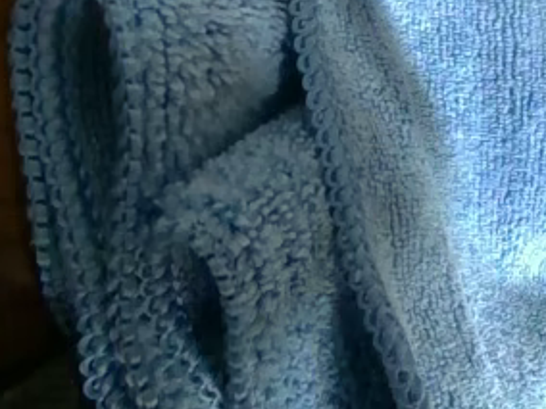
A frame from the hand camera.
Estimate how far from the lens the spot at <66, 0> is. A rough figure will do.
9 centimetres
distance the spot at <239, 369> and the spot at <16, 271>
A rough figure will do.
3 centimetres
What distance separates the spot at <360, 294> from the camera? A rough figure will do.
10 centimetres
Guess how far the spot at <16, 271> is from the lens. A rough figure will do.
10 centimetres
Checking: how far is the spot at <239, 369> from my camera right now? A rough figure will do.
9 centimetres
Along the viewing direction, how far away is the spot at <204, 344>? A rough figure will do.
9 centimetres
